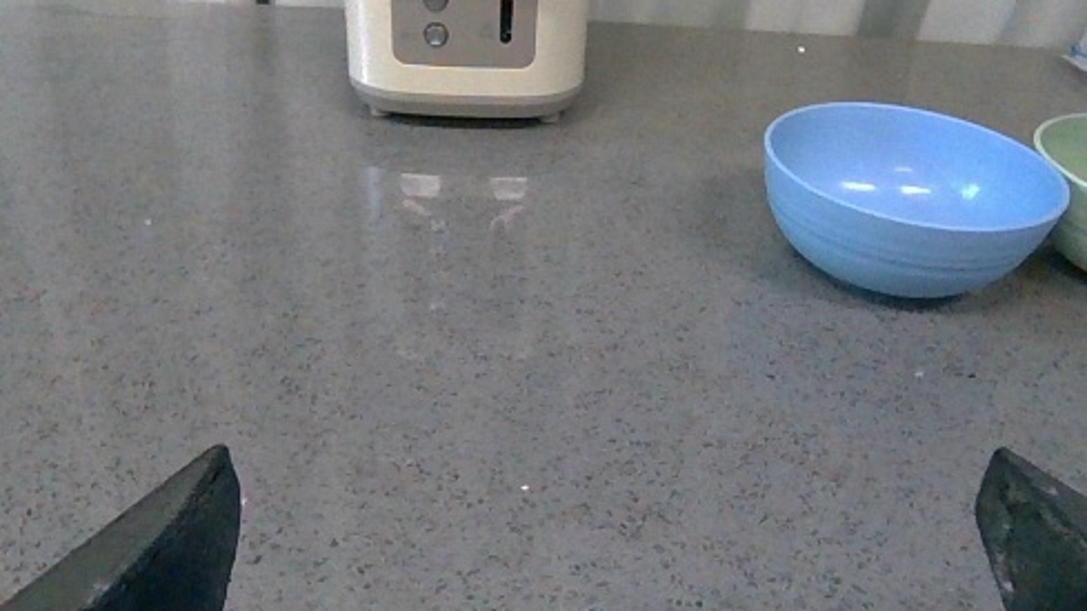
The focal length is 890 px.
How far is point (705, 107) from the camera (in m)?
0.61
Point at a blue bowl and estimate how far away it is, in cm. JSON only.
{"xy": [914, 203], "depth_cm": 45.1}
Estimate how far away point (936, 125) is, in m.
0.45
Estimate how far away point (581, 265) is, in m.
0.42
